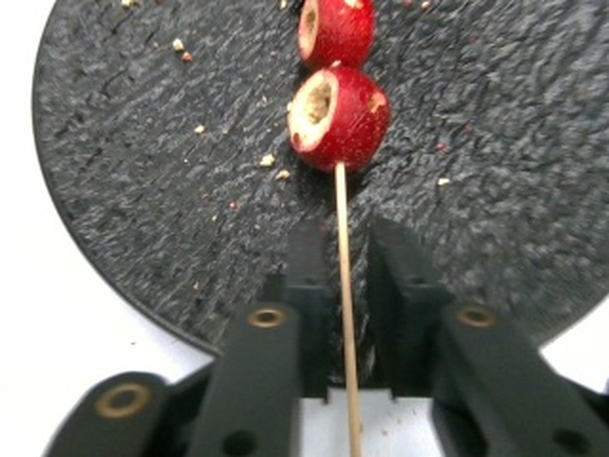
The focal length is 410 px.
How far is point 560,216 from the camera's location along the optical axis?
0.127 meters

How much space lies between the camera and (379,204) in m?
0.133

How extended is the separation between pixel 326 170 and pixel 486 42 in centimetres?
9.3

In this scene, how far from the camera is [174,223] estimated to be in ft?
0.405

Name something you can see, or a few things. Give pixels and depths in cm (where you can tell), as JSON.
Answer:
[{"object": "stick", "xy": [345, 254]}, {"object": "plate", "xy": [137, 143], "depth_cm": 13.3}]

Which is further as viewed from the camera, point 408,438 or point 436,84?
point 436,84

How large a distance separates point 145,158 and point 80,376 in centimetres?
7.0

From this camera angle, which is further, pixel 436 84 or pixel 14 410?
pixel 436 84

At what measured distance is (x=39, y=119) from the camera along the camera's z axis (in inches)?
4.92

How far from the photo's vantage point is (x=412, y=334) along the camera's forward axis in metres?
0.076

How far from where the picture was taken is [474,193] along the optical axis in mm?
135

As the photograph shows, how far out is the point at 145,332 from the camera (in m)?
0.129

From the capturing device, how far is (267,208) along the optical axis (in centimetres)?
13.1

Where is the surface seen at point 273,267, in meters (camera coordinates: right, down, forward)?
(-0.009, 0.011, 0.121)

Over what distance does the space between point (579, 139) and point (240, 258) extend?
11.8cm

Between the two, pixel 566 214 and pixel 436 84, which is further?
pixel 436 84

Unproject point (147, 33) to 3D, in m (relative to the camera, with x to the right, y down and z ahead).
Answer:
(-0.056, -0.070, 0.146)

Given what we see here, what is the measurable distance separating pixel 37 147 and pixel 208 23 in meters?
0.074
